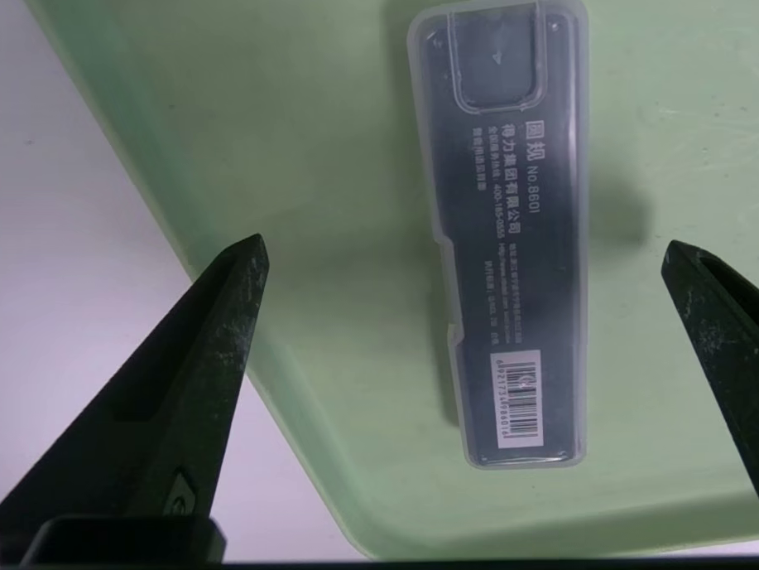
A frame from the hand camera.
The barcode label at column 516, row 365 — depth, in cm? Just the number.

14.2

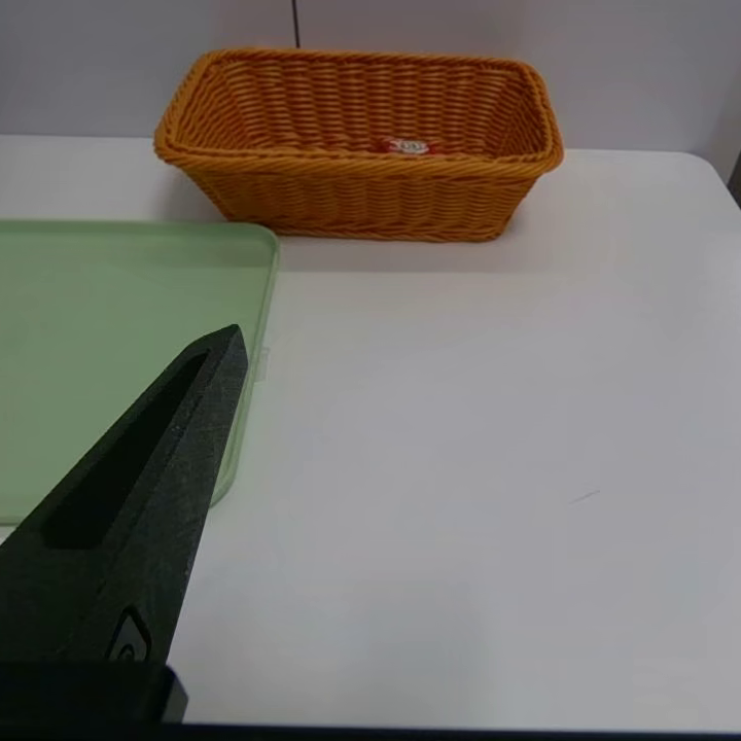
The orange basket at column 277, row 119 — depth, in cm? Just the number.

60.6

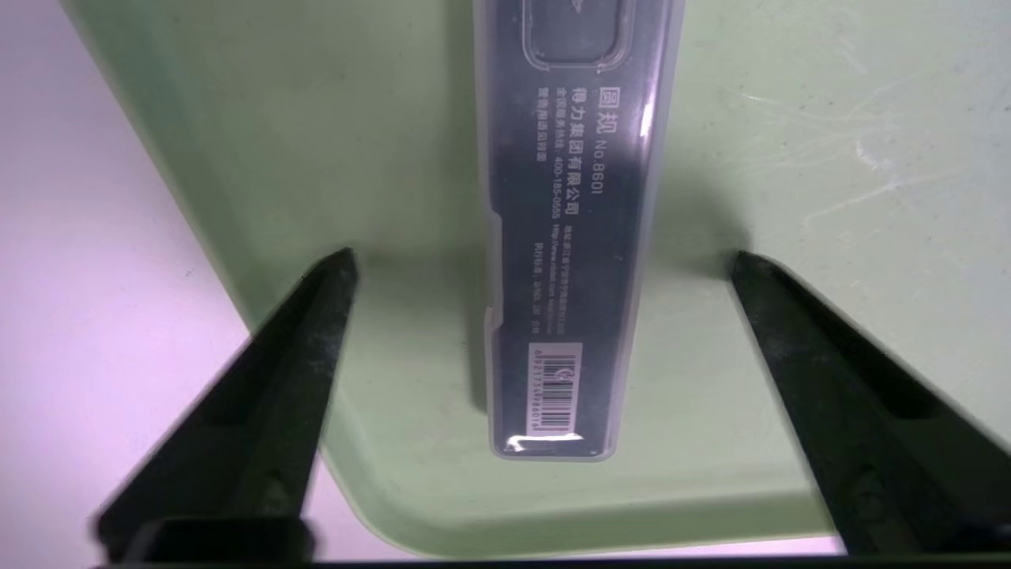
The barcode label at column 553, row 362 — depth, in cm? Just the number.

12.6

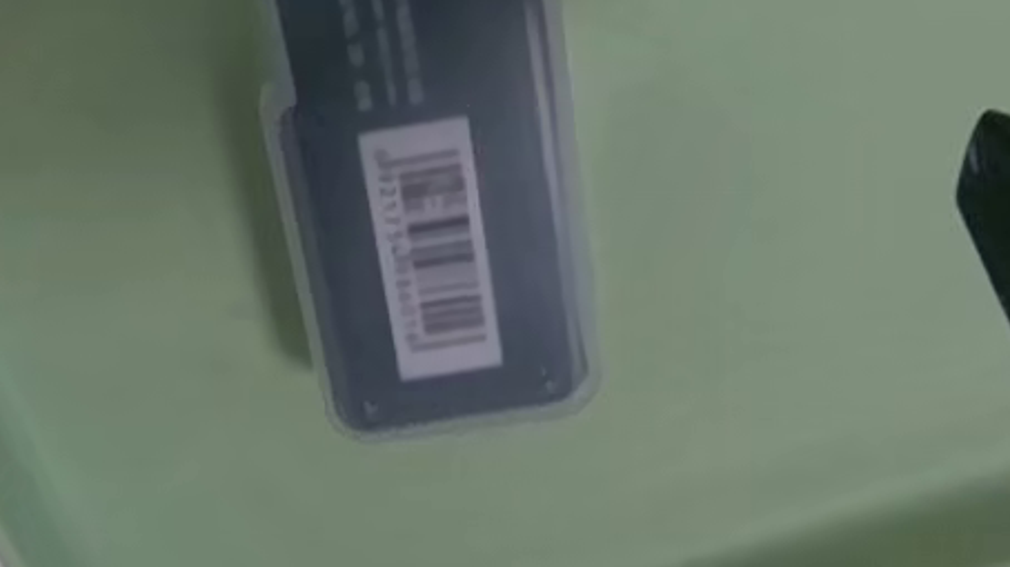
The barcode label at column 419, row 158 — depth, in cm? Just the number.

16.9

